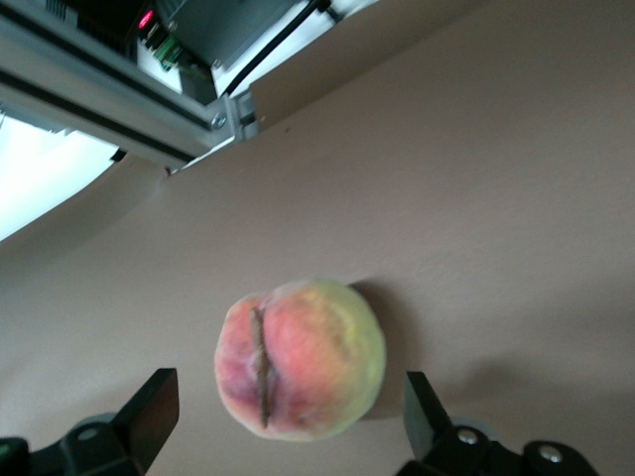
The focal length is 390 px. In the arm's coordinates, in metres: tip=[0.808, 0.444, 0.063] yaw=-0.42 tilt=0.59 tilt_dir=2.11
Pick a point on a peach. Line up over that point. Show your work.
Peach: pixel (301, 356)
Where the gripper would land: (294, 379)
Offset right in the picture ≈ 0.004 m
Offset up in the picture ≈ 0.009 m
Picture right, in the arm's axes = (cos(yaw), sin(yaw)) = (cos(-0.42), sin(-0.42)) = (0.913, -0.408)
Picture up, in the arm's axes = (-sin(yaw), cos(yaw)) = (0.408, 0.913)
Move = offset right × picture right + offset up × picture up = 0.004 × (0.913, -0.408) + 0.009 × (0.408, 0.913) = (0.007, 0.007) m
Target = tip + move = (0.808, 0.444) + (0.007, 0.007) = (0.815, 0.451) m
Length of the move = √(0.007² + 0.007²) = 0.010 m
Already lined up (within 0.02 m)? 0.010 < 0.02, so yes
